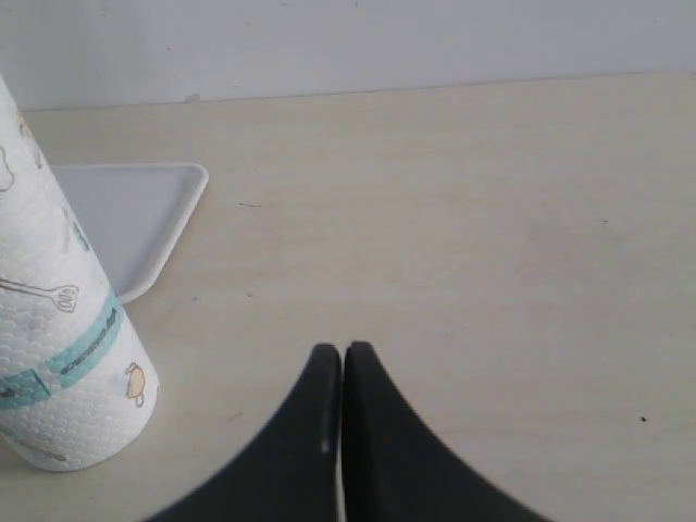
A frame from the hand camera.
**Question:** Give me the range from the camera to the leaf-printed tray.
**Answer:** not in frame

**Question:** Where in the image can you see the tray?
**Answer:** (143, 216)

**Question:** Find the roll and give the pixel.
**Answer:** (54, 349)

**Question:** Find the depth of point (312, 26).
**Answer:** 606 millimetres

